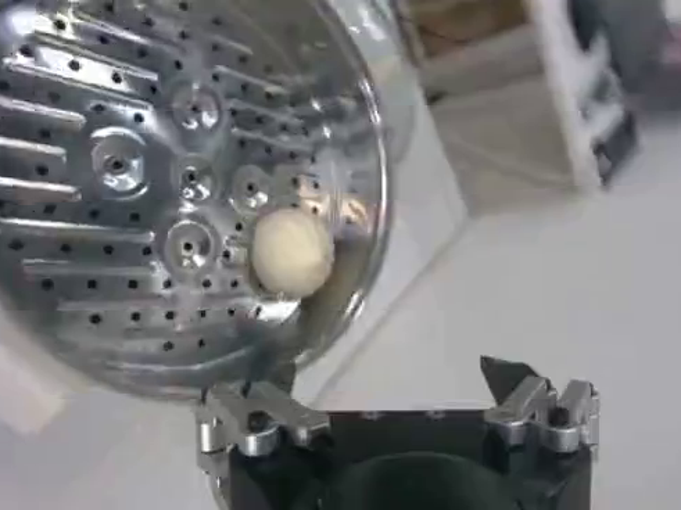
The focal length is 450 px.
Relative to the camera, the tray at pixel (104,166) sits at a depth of 0.310 m.
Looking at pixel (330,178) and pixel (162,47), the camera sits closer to pixel (162,47).
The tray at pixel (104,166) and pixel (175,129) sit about 0.058 m from each other.
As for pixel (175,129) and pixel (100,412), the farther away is pixel (100,412).
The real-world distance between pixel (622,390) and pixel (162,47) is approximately 0.505 m.
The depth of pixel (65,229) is 0.295 m.
